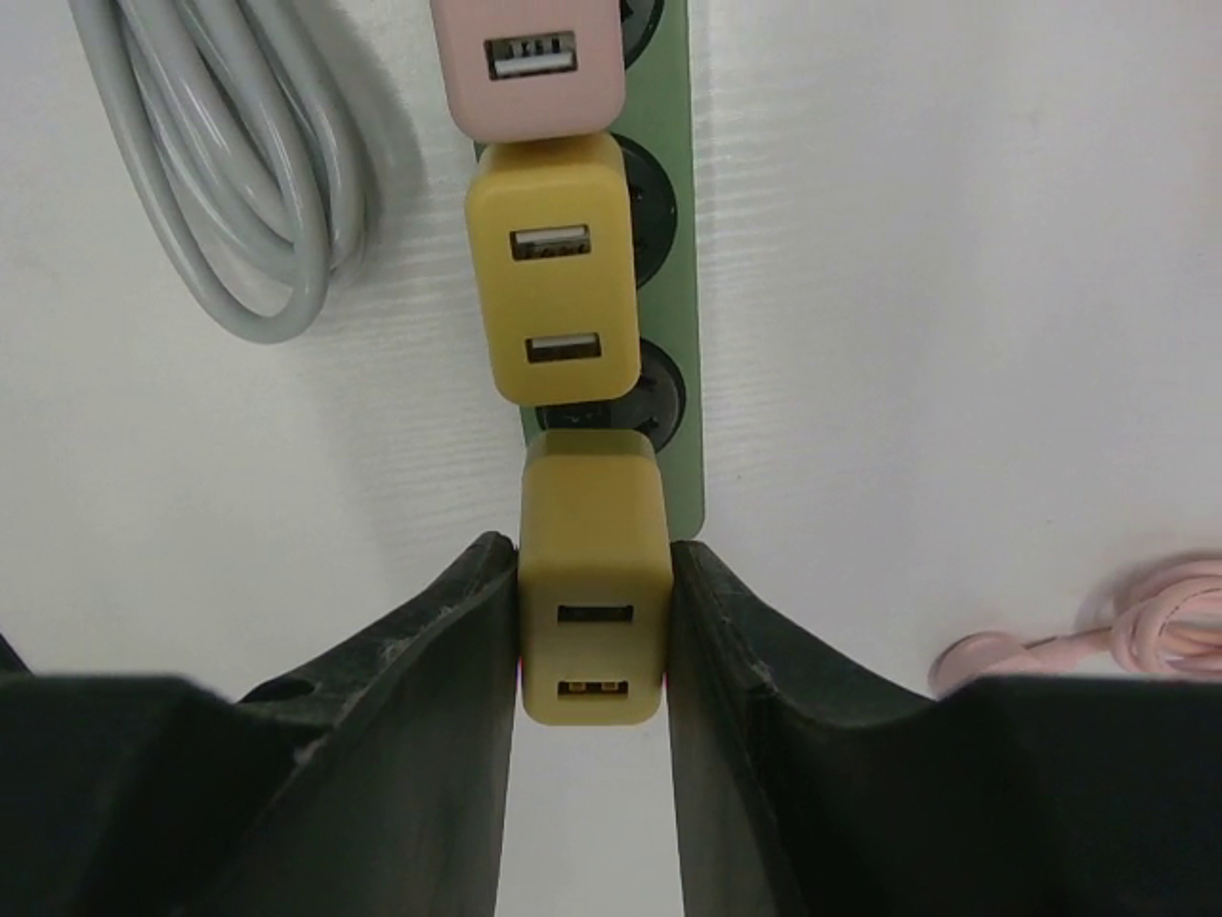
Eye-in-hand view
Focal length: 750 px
Question: Suppose the gripper picks items starting from the bottom of the frame and working up. Which of the green power strip or the yellow plug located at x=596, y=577 does it pick first?
Answer: The yellow plug.

Question: Towing the green power strip and the pink adapter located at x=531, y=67 away from the lens together, is the green power strip the trailing one?
Answer: No.

Question: In a camera frame with z pointing forward, is the z-offset from the green power strip to the pink adapter negative or positive?
Answer: Negative.

